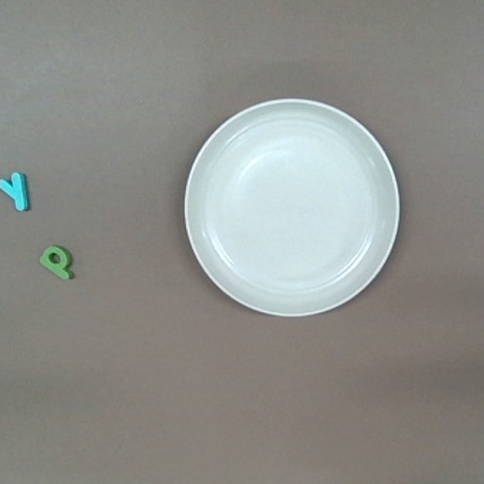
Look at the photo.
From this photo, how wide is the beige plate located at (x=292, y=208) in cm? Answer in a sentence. The beige plate located at (x=292, y=208) is roughly 19.9 cm across.
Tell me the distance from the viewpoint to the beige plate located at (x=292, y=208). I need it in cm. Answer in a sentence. From the lens, the beige plate located at (x=292, y=208) is about 52.9 cm away.
